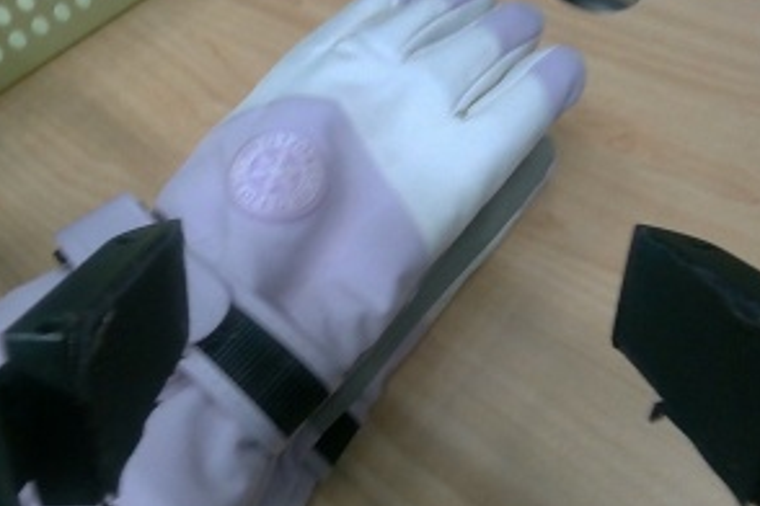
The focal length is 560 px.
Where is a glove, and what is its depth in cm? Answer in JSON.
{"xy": [329, 192], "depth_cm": 16.5}
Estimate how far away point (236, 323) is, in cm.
14.2
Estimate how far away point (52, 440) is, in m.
0.066
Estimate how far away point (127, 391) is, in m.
0.074
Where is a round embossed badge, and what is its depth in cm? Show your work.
Pixel: (275, 171)
Opposite edges: (231, 175), (324, 175)
Size in pixels = 324 - 231 = 93 px
Physical size ≈ 2.7 cm
Distance = focal length * physical size / size in pixels = 560 * 2.7 / 93 = 16.3 cm
